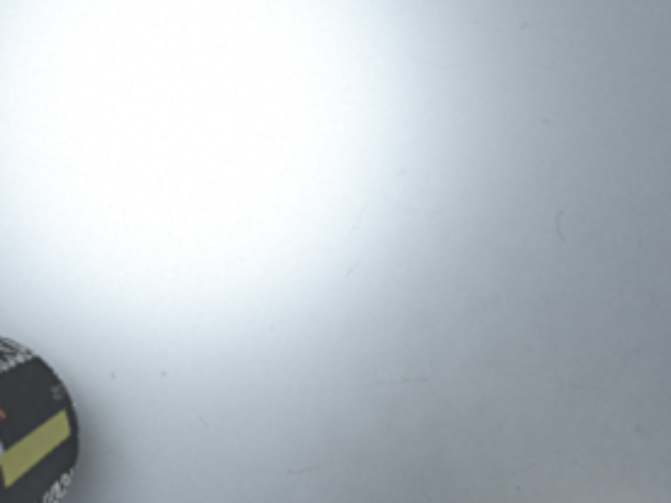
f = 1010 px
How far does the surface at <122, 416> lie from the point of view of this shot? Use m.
0.350 m.

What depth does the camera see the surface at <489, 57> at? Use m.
0.350 m.

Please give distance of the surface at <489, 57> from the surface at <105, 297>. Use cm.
15.1 cm.

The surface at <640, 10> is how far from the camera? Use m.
0.351 m.

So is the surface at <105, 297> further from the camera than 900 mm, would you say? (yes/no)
No.

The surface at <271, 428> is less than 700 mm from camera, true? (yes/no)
Yes.

